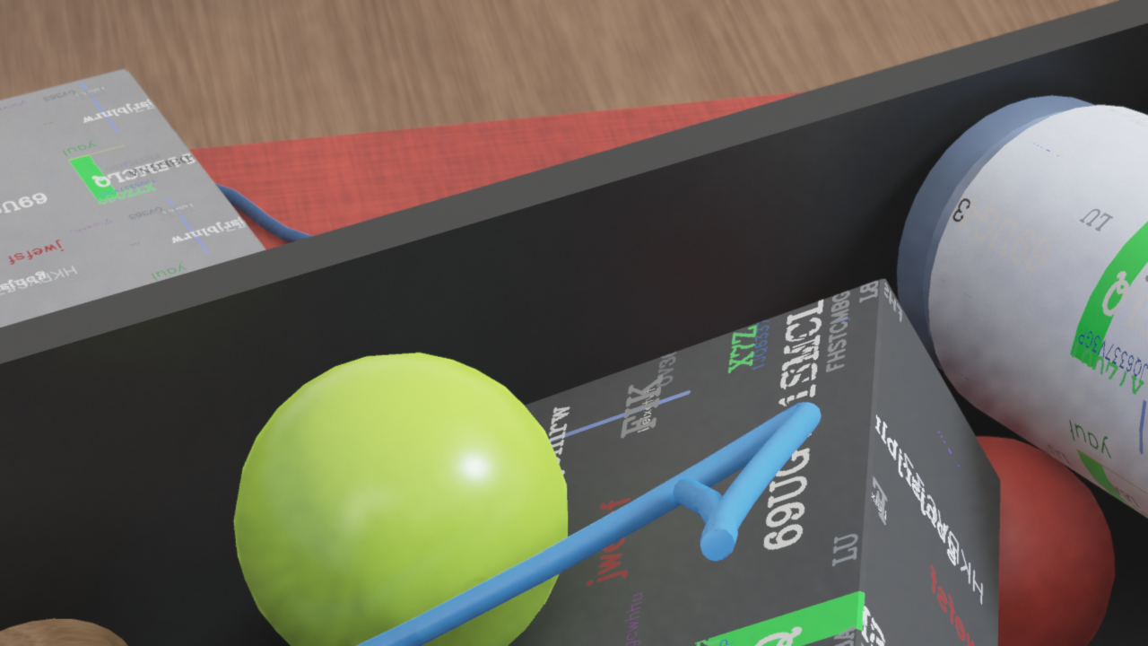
A string stretched from the spot at (607, 213) to the spot at (620, 409) would measure 4.8cm.
Depth-wise, the spot at (69, 247) exceeds the spot at (620, 409) by 14.2cm.
The camera is separated from the spot at (1079, 626) by 73.2cm.
